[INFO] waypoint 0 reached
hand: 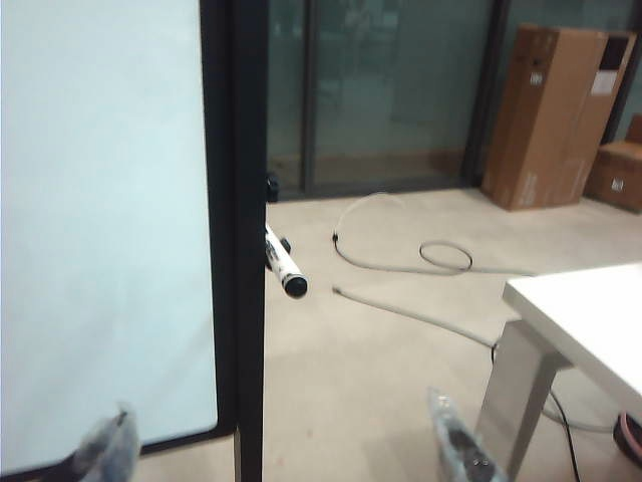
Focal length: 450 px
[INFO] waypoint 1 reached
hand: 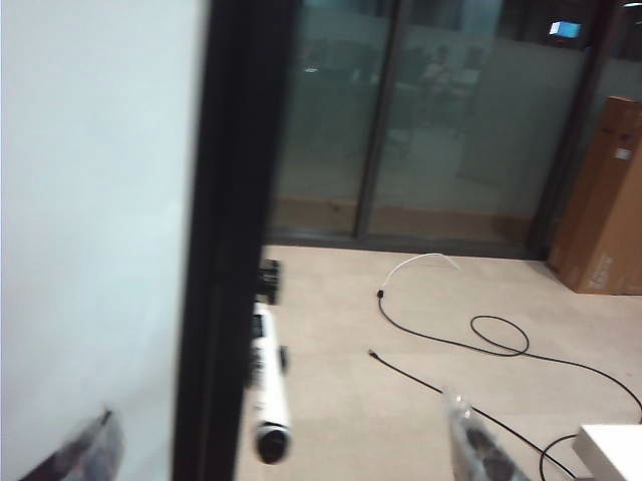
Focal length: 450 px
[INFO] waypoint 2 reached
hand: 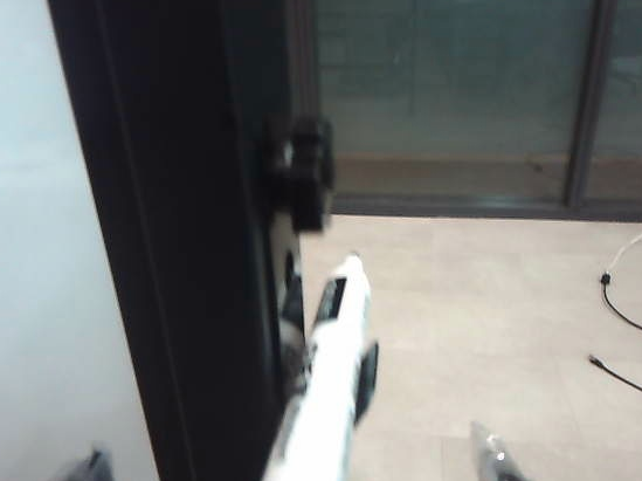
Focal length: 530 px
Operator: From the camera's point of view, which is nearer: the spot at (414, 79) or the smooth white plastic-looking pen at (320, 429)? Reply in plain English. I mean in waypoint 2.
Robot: Pretty sure it's the smooth white plastic-looking pen at (320, 429).
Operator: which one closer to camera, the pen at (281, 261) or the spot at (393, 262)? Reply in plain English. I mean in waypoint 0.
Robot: Looks like the pen at (281, 261).
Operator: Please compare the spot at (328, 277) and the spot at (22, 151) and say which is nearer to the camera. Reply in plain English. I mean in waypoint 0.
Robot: Going with the spot at (22, 151).
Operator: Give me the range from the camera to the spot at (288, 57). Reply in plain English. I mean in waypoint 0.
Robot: Estimated at 224.5 cm.
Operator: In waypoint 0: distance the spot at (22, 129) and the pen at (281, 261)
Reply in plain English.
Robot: I'd say 16.4 cm.
